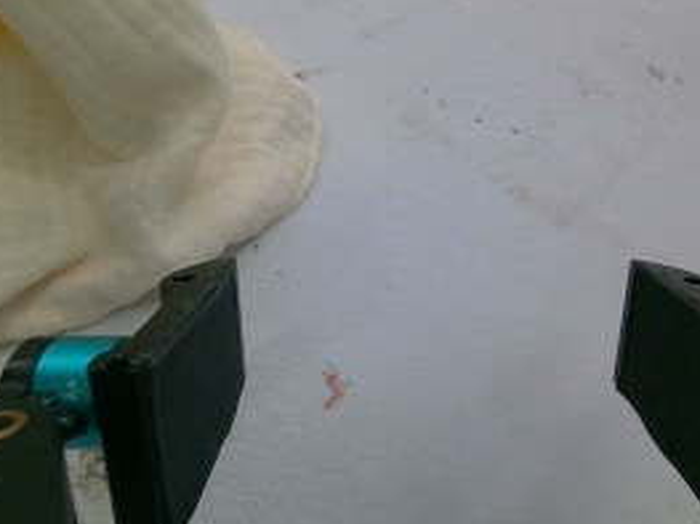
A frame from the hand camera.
the spot at x=445, y=416 z-depth: 14.5 cm.
the spot at x=451, y=243/the cloth at x=11, y=176 closer to camera: The cloth at x=11, y=176.
nearest to cam (the spot at x=9, y=11|the spot at x=507, y=65): The spot at x=9, y=11.
the spot at x=81, y=363 camera distance: 7.8 cm.
measured depth of the spot at x=501, y=493: 13.3 cm.
the spot at x=504, y=301 depth estimate: 16.6 cm.
the spot at x=504, y=301 ↔ the cloth at x=11, y=176 distance: 13.6 cm.
